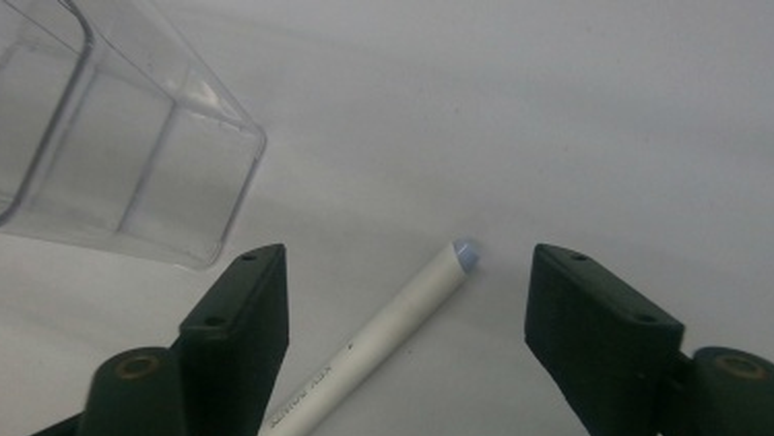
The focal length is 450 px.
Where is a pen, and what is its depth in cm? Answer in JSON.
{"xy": [378, 341], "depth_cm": 14.9}
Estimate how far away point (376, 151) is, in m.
0.170
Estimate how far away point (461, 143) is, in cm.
16.6
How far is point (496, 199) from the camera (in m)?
0.161
